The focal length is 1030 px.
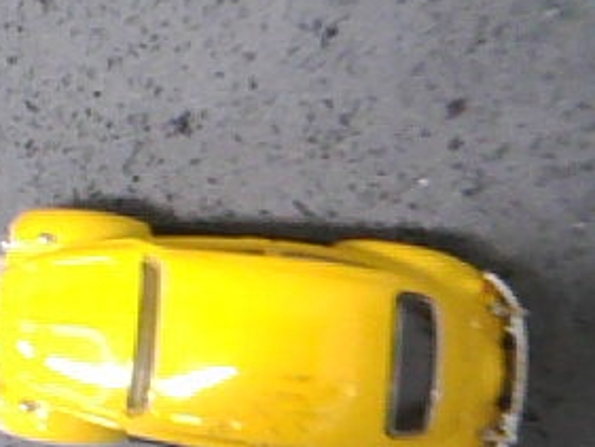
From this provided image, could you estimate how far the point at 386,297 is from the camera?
7.72 inches

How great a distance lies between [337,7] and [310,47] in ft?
0.036

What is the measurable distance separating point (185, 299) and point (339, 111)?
62mm

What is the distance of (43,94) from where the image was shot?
23.3 cm

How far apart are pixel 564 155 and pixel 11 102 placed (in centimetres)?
12.2

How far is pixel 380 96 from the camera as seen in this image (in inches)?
9.13

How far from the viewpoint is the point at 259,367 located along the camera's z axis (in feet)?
0.627

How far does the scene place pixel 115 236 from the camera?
0.210m

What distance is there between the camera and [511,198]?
0.752 feet

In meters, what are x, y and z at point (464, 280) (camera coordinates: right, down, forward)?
(0.033, 0.011, 0.209)

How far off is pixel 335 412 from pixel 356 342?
0.044 ft

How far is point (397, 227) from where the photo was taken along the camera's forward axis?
0.229 metres

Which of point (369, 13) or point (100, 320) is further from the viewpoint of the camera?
point (369, 13)

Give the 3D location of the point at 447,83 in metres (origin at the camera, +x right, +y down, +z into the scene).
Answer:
(0.033, -0.030, 0.232)

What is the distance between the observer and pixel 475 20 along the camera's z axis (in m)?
0.234

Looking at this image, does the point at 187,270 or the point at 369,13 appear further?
the point at 369,13

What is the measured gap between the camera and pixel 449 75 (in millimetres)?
232

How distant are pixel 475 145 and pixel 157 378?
87 mm

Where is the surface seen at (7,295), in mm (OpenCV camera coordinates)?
(-59, 15, 207)
